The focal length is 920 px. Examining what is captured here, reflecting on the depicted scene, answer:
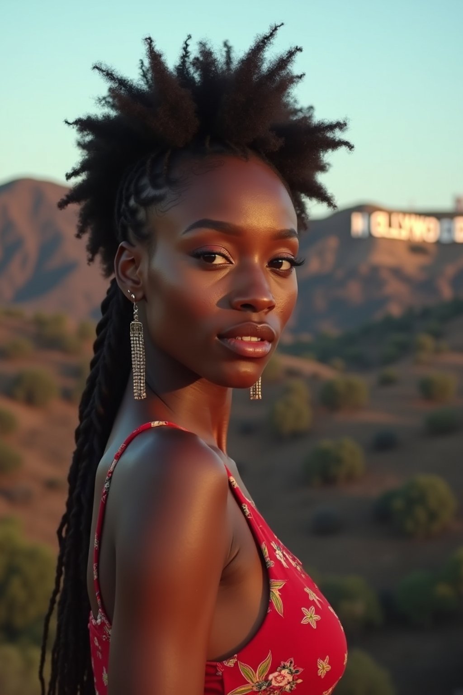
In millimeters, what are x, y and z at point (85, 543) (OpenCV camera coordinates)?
(-386, 518, 2441)

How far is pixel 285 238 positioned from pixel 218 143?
29 centimetres

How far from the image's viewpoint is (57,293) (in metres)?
72.4

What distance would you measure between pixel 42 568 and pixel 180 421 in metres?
16.5

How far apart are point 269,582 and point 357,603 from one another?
16.5 m

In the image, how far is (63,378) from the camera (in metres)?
31.6

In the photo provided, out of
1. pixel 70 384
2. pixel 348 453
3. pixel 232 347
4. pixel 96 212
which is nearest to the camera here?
pixel 232 347

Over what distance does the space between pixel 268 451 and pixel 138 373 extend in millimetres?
26564

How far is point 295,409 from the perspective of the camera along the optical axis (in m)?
29.5

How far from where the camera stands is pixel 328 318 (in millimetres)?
73188

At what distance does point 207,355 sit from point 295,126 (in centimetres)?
73

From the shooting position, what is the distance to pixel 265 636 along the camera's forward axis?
77.5 inches

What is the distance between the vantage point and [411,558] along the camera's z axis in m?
20.9

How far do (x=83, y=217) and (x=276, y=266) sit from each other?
673mm

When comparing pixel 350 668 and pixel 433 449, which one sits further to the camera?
pixel 433 449

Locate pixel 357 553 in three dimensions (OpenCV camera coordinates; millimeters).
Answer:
(2899, 4731, 21281)

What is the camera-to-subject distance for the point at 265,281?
2.07 metres

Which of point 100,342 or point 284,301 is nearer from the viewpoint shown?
point 284,301

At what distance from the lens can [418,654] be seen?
16984 millimetres

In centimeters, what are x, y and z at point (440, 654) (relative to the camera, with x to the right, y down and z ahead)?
(382, 561, 1689)

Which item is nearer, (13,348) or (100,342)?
(100,342)

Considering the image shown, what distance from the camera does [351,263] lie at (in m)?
79.1

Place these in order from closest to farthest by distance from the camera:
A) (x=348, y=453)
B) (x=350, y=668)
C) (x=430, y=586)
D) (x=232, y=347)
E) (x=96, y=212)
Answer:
(x=232, y=347) → (x=96, y=212) → (x=350, y=668) → (x=430, y=586) → (x=348, y=453)
